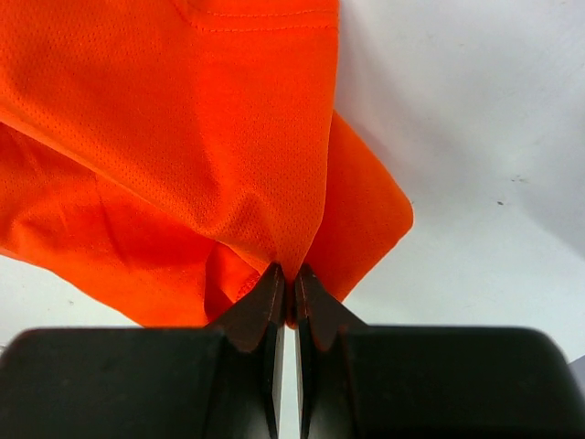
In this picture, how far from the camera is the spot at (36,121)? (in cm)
~13.4cm
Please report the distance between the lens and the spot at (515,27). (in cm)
~16.3cm
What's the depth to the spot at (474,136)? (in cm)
~19.3cm
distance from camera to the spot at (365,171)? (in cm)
~17.9cm
